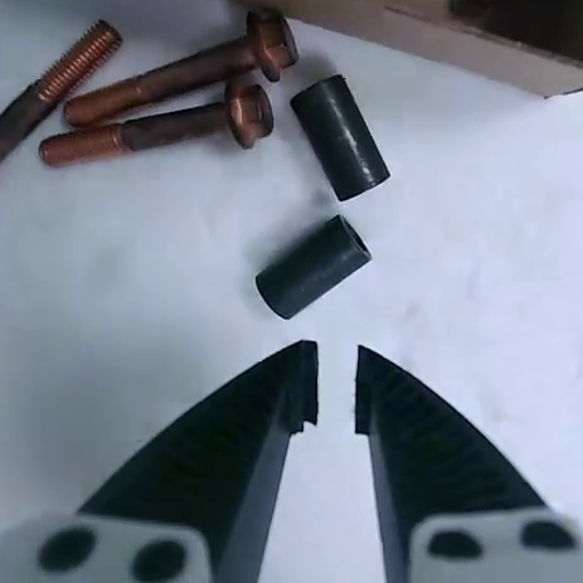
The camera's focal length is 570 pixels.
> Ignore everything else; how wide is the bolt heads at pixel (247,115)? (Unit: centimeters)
1.3 cm
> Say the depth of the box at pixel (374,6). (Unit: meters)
0.131 m
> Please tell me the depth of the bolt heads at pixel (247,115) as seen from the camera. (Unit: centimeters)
16.7 cm
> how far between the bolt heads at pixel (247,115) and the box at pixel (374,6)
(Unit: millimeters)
53 mm
